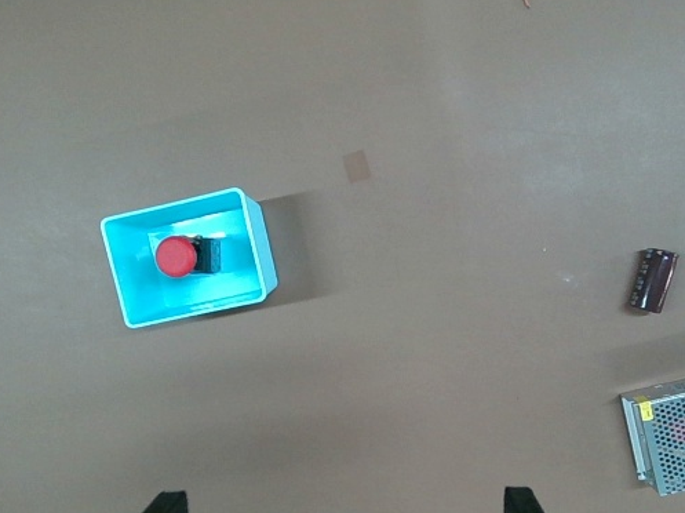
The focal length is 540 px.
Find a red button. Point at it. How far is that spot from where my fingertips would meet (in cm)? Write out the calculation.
Where the fingertips would meet: at (349, 501), depth ≈ 16.4 cm
Red button: at (175, 255), depth ≈ 49.4 cm
Ahead = object depth - fingertip depth = 49.4 - 16.4 = 33.0 cm
Right of the fingertips ≈ -18.2 cm
Down from the fingertips ≈ -10.3 cm
Total distance = √(ahead² + right² + down²) = √(33.0² + (-18.2)² + (-10.3)²) = 39.1 cm
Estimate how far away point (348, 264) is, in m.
0.561
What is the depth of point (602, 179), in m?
0.534
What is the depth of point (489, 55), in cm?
52.8
